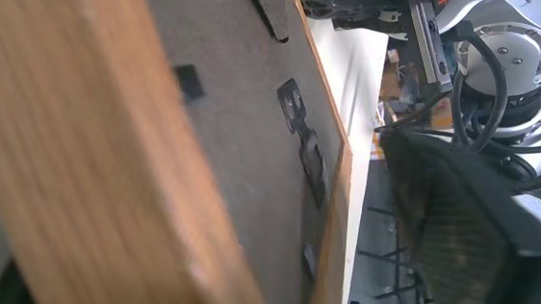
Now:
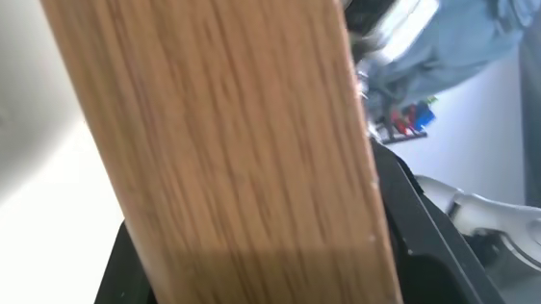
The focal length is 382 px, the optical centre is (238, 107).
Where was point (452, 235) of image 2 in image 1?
on the gripper
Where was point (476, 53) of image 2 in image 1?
out of view
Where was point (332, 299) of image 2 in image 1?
out of view
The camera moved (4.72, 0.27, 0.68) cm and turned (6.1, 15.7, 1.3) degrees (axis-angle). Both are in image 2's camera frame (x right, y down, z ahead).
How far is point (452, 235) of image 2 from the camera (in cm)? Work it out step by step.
Same point in image 1: it moves with the camera, so can't triangulate
Depth by eye ≈ 6.6 cm
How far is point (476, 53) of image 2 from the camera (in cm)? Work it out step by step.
Same point in image 1: out of view, so can't triangulate
Depth by eye ≈ 87.1 cm
